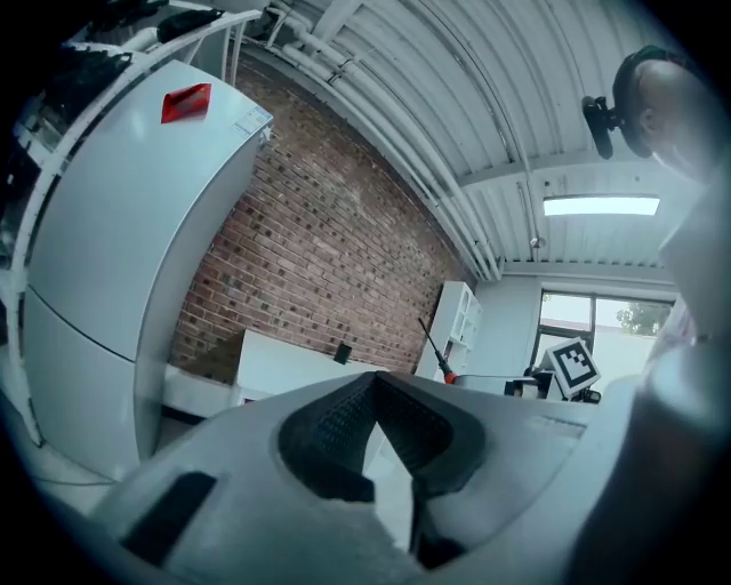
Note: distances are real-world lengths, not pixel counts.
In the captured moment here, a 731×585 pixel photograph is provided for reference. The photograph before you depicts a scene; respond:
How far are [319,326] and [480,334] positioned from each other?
2.63 meters

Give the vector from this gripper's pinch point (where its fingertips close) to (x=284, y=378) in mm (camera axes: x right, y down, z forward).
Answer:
(-353, 300, 480)

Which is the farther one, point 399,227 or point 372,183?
point 399,227

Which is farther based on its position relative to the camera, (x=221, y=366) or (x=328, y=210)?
(x=328, y=210)

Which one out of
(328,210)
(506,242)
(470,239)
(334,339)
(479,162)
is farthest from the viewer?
(506,242)

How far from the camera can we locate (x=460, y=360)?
214.3 centimetres

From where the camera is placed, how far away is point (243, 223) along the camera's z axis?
0.83 metres

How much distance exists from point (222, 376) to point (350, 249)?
4.057 feet

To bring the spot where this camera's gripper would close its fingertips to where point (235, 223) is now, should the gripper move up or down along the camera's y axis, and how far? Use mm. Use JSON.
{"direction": "up", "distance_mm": 436}

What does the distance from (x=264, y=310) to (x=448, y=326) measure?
1.77 metres

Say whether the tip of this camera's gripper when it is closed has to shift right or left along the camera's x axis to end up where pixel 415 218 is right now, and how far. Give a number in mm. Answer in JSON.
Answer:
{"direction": "right", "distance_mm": 451}

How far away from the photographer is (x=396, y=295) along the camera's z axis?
165.4 cm

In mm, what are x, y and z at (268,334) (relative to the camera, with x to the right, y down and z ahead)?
(-656, 285, 976)

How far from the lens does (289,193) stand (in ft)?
3.21

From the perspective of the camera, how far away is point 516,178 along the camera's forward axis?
118.3 centimetres

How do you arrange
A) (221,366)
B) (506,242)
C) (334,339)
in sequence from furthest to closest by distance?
(506,242), (334,339), (221,366)

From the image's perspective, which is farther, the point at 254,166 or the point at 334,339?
the point at 334,339

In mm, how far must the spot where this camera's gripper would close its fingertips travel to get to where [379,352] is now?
1566

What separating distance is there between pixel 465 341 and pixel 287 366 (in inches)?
87.40

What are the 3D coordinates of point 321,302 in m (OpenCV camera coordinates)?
(-0.363, 0.092, 1.190)

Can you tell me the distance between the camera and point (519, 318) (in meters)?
2.25

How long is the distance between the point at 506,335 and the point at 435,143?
9.270 feet

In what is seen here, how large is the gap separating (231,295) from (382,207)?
1.34 metres

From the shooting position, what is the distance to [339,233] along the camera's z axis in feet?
4.05

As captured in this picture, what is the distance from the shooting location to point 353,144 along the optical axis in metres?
1.22

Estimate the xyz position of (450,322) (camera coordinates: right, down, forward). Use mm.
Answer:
(874, 377, 1815)

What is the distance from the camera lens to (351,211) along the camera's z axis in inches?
50.30
